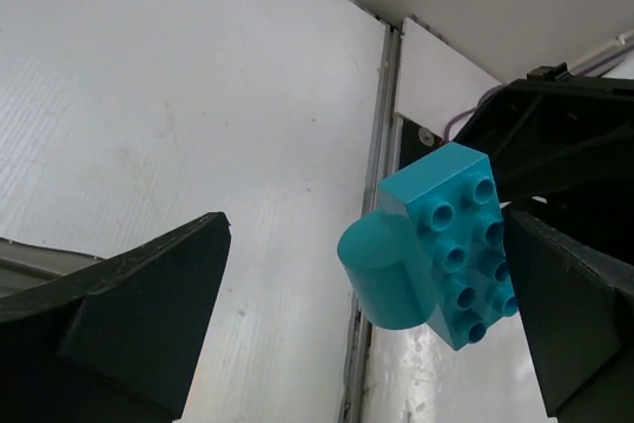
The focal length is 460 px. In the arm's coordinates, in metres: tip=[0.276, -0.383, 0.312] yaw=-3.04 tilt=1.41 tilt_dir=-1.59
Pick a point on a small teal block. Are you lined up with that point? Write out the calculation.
Small teal block: at (422, 259)
Spot straight below the gripper: (362, 221)
Error right in the picture ≈ 0.013 m
Error up in the picture ≈ -0.014 m
Picture right, in the arm's axes = (cos(yaw), sin(yaw)) = (cos(-3.04), sin(-3.04)) = (-0.995, -0.101)
Picture up, in the arm's axes = (-sin(yaw), cos(yaw)) = (0.101, -0.995)
Move = error right × picture right + error up × picture up = 0.013 × (-0.995, -0.101) + (-0.014) × (0.101, -0.995) = (-0.014, 0.013) m
New position = tip + move = (0.276, -0.383) + (-0.014, 0.013) = (0.262, -0.370) m
Distance to move = √((-0.014)² + 0.013²) = 0.019 m
Lined up (within 0.02 m)? 0.019 < 0.02, so yes
